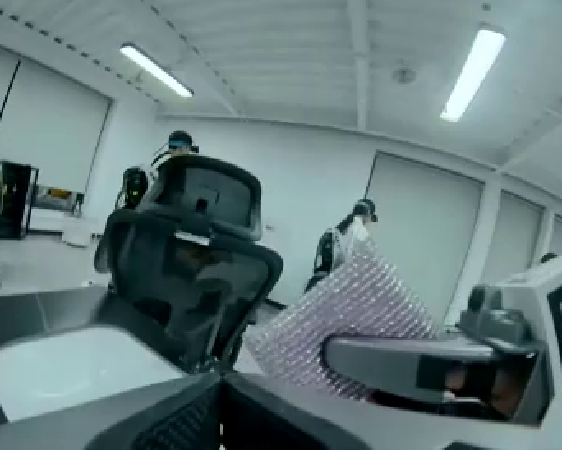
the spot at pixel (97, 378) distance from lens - 1.0 feet
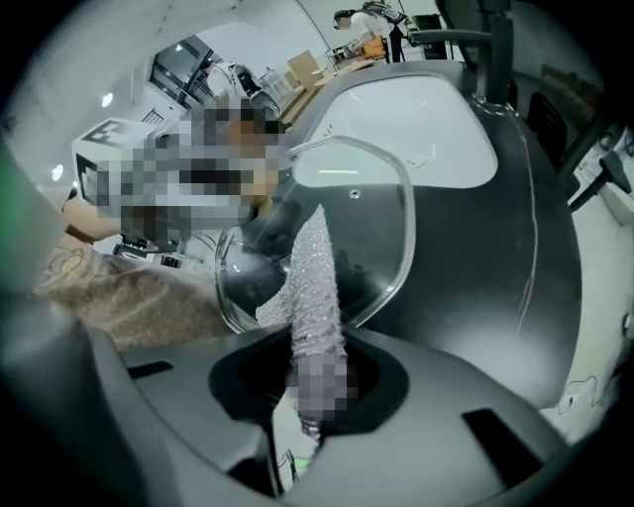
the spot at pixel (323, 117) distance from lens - 0.9 feet
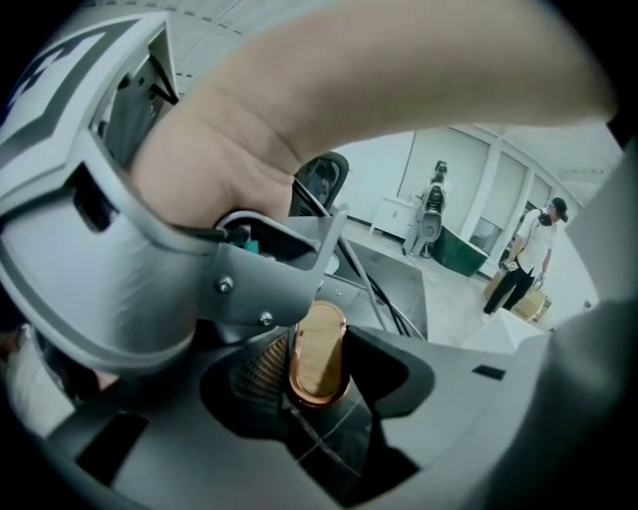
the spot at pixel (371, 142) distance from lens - 8.7 feet
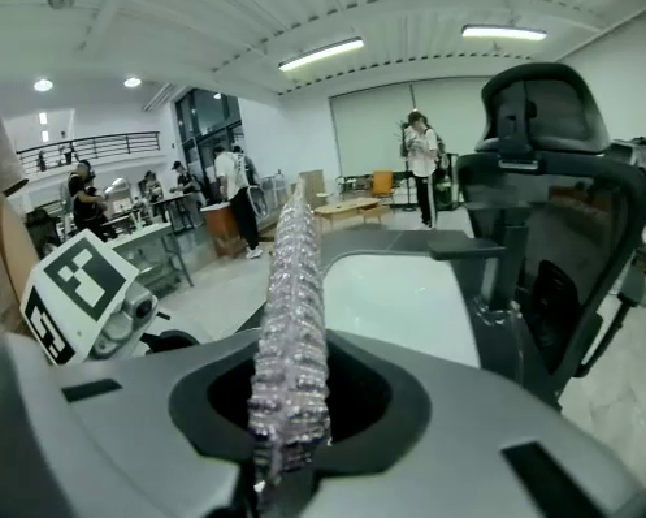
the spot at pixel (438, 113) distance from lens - 9.3 feet
